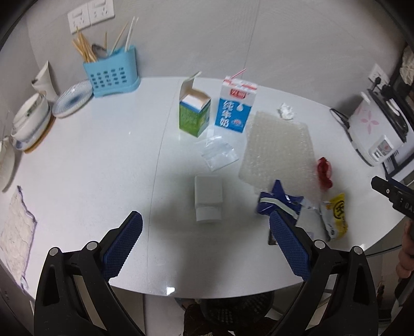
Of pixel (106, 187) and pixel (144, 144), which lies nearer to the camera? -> Pixel (106, 187).
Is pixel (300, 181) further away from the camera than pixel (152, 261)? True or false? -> True.
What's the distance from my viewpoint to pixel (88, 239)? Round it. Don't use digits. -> Twenty centimetres.
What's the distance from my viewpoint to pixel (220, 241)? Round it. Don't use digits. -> Twenty-three centimetres.
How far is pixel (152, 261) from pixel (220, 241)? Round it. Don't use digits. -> Eleven centimetres.
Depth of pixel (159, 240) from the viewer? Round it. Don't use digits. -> Twenty-two centimetres.
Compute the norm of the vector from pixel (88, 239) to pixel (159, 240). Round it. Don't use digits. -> Fourteen centimetres.
